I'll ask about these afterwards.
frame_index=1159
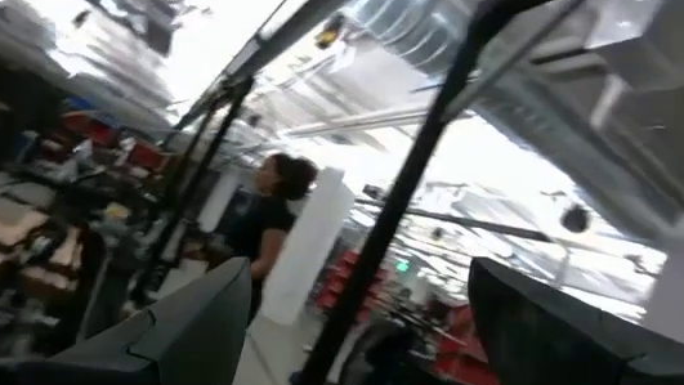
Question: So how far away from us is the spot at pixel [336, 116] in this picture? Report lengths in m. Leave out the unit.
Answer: 5.17

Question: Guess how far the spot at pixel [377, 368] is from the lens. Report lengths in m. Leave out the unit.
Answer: 2.69

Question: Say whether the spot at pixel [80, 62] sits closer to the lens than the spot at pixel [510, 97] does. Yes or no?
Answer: No

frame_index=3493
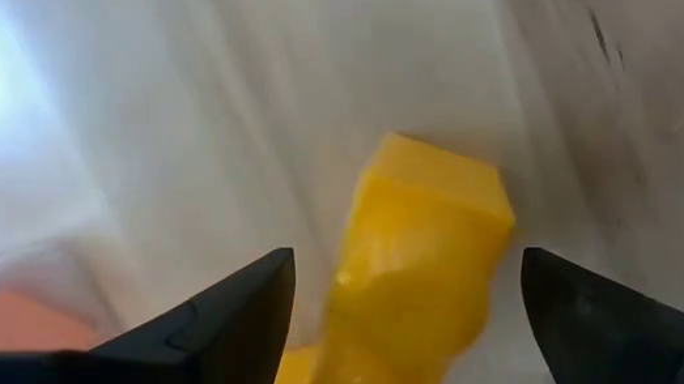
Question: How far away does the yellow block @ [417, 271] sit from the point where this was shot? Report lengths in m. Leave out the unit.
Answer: 0.08

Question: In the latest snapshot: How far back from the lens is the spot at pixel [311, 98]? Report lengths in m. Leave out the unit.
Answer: 0.12

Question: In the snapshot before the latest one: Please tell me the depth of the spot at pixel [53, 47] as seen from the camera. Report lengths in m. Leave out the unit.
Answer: 4.70

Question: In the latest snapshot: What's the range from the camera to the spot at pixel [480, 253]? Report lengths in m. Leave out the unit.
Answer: 0.08

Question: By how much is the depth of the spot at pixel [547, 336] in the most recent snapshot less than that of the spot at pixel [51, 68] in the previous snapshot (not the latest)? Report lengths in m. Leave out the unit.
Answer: 4.63

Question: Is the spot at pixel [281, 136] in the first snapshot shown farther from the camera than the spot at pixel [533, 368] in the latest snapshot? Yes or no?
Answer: Yes

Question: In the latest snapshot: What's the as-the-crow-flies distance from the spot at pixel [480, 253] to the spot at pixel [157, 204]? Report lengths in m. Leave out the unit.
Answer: 0.11

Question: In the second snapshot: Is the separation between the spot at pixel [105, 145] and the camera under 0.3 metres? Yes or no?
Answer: Yes

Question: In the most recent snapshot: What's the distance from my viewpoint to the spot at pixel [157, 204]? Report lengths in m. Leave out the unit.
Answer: 0.14

